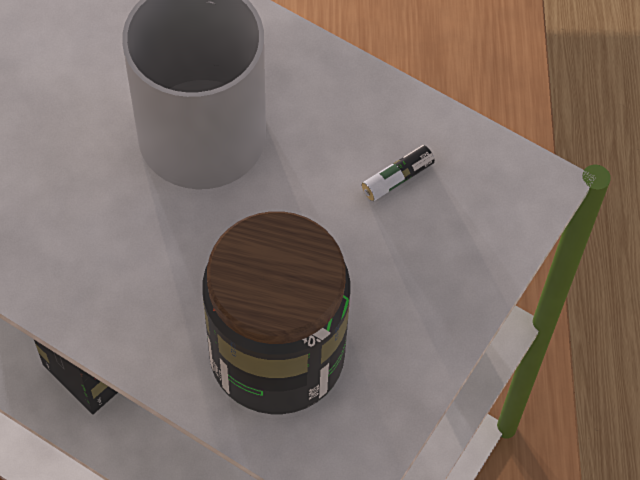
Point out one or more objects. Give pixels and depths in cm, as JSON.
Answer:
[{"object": "jar", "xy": [276, 312], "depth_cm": 85.4}]

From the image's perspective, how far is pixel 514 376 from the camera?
133.8 centimetres

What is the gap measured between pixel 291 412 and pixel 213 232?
136 millimetres

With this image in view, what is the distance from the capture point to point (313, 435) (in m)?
0.95

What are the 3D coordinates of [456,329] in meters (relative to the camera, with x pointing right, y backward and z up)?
(0.086, -0.981, -0.056)

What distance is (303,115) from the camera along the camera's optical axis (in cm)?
105.1

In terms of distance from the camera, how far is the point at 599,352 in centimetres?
216.1

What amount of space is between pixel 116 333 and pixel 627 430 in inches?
50.13

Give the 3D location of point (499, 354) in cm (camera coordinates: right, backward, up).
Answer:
(14.1, -122.7, -9.0)

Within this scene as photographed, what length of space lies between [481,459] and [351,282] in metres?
0.49

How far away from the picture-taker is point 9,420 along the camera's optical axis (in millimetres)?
1440

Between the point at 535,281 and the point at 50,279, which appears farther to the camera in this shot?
the point at 535,281

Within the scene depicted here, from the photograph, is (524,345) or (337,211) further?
(524,345)

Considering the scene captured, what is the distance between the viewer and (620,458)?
2091mm

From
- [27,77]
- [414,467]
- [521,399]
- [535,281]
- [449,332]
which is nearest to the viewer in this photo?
[449,332]

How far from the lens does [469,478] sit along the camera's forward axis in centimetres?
142.3

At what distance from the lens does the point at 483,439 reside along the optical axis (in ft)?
4.73

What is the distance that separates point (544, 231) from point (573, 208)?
0.03 metres
